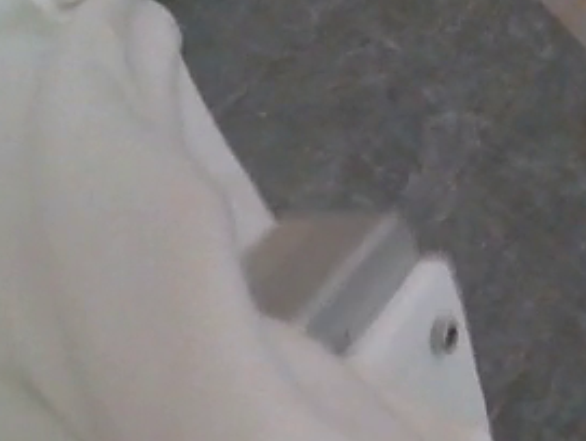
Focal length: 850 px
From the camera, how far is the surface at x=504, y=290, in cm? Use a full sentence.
The depth of the surface at x=504, y=290 is 44.1 cm.
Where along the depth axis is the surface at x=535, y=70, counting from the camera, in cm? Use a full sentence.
The depth of the surface at x=535, y=70 is 56.7 cm.
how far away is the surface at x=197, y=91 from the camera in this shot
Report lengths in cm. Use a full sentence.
The surface at x=197, y=91 is at a depth of 44.2 cm.
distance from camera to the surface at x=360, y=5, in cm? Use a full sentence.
The scene depth at the surface at x=360, y=5 is 53.3 cm.
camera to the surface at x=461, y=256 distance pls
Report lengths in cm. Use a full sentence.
From the look of it, the surface at x=461, y=256 is 44.4 cm from the camera.
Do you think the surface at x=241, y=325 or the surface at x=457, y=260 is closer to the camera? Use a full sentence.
Comparing how far the surface at x=241, y=325 and the surface at x=457, y=260 are from the camera, the nearer is the surface at x=241, y=325.
